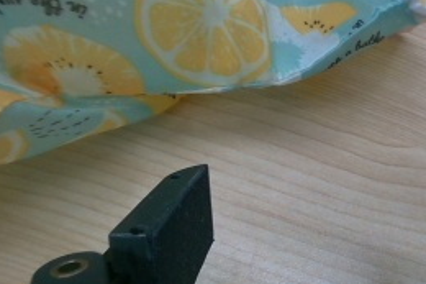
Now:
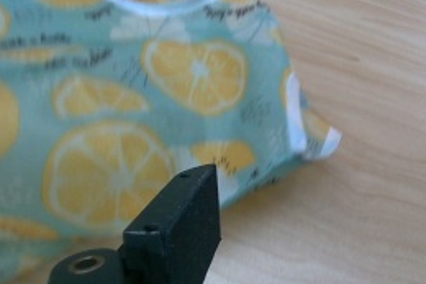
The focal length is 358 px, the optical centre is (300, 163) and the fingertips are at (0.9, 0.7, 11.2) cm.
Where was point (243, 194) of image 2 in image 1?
[342, 50]
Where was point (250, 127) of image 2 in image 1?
out of view
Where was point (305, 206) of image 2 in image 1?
[399, 93]
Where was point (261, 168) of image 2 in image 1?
[364, 19]
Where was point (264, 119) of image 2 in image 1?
out of view
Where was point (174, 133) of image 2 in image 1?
out of view
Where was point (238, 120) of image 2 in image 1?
out of view
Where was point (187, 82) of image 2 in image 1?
out of view
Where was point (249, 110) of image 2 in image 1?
out of view
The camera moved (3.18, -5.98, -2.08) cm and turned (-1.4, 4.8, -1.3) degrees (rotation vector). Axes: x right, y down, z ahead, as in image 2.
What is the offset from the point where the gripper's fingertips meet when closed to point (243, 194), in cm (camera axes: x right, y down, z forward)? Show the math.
In image 1: (342, 50)
Lens distortion: small
Without the rotation = (342, 50) rotated by (1.4, -4.8, 1.3) degrees = (315, 42)
Parallax in y = 42 - 194 = -152 px
Pixels from centre = 42 - 163 = -121 px
Depth = (focal length * move down - pixels from centre * move ahead) / parallax = (358 * (-5.98) - (-121) * (-2.08)) / (-152) = (-2140.84 - 251.68) / (-152) = -2392.52 / (-152) = 15.7 cm
Right of the camera = (x - centre x) * depth / focal length = (243 - 300) * 15.7 / 358 = -2.5 cm
Down from the camera = (y - centre y) * depth / focal length = (194 - 163) * 15.7 / 358 = 1.4 cm
From the fingertips = (right, down, depth) - fingertips = (-2.5, 1.4, 15.7) - (0.9, 0.7, 11.2) = (-3.4, 0.7, 4.5) cm
Between the fingers? no
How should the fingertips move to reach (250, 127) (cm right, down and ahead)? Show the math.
In image 1: out of view, so can't triangulate
Depth ~ 16.9 cm
Right of the camera = (x - centre x) * depth / focal length = (250 - 300) * 16.9 / 358 = -2.4 cm
Down from the camera = (y - centre y) * depth / focal length = (127 - 163) * 16.9 / 358 = -1.7 cm
From the fingertips = (right, down, depth) - fingertips = (-2.4, -1.7, 16.9) - (0.9, 0.7, 11.2) = (-3.3, -2.4, 5.7) cm
Between the fingers? no
